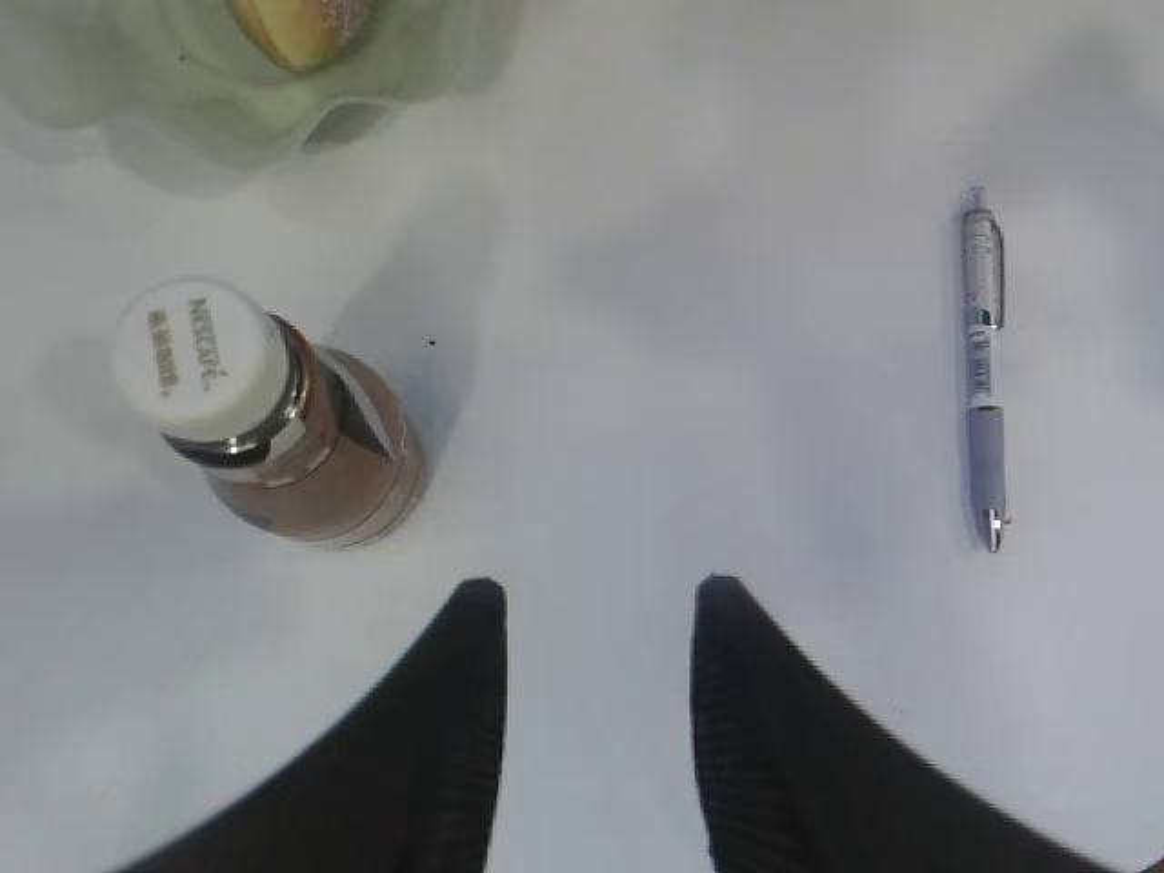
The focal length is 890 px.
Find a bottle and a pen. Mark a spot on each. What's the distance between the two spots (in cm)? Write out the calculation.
Bottle: at (301, 441), depth ≈ 21.5 cm
Pen: at (984, 262), depth ≈ 36.3 cm
Offset across the image ≈ 23.9 cm
Depth offset = 36.3 − 21.5 = 14.8 cm
Distance = √(offset across the image² + depth offset²) = √(23.9² + 14.8²) = 28.1 cm
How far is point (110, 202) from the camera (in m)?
0.363
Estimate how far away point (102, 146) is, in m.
0.368
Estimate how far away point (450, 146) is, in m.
0.375
